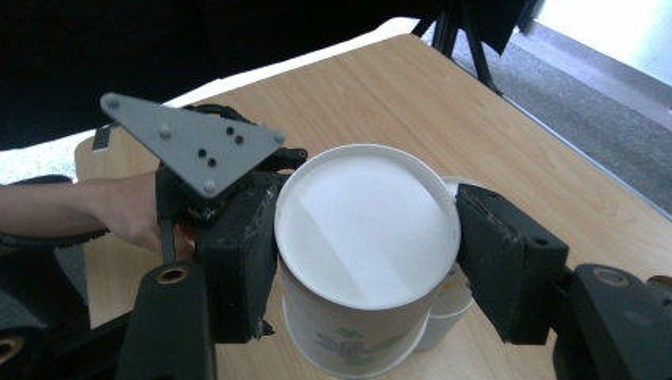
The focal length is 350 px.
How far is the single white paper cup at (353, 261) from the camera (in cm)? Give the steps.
Actual size: about 4.4 cm
Endpoints: (283, 269), (456, 251)
Size in the image = sqrt((456 - 283)^2 + (269 - 251)^2) = 174 px
Depth = focal length * actual size / size in the image = 350 * 4.4 / 174 = 8.9 cm
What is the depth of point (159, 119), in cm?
18.4
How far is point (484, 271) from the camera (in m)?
0.086
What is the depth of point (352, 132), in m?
0.493
